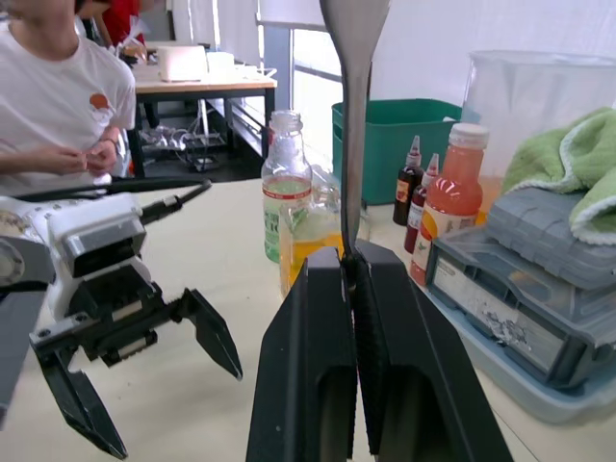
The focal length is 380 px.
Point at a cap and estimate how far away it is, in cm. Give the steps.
Position in the image: (467, 135)
Endpoints: (451, 132), (488, 138)
Size in the image = √((488 − 451)² + (138 − 132)²) = 37 px
Physical size ≈ 3.8 cm
Distance from the camera = focal length × physical size / size in the image = 380 × 3.8 / 37 = 39.0 cm
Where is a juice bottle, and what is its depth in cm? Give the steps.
Position in the image: (454, 194)
Endpoints: (426, 199), (479, 211)
Size in the image = √((479 − 426)² + (211 − 199)²) = 54 px
Physical size ≈ 5.9 cm
Distance from the camera = focal length × physical size / size in the image = 380 × 5.9 / 54 = 41.5 cm
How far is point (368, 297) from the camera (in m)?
0.07
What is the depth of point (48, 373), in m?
0.20
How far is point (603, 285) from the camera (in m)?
0.32
